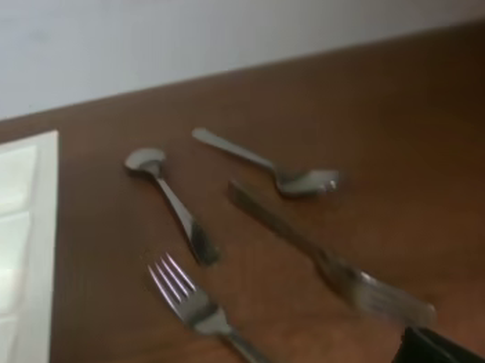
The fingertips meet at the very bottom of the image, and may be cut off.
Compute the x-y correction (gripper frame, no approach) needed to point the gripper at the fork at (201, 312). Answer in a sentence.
You'd move 1.3 cm right and 13.1 cm down.

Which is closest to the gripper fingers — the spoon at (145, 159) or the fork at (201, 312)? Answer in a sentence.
That would be the fork.

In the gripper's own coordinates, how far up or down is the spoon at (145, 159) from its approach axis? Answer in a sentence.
It's 9.3 cm down in the gripper's frame.

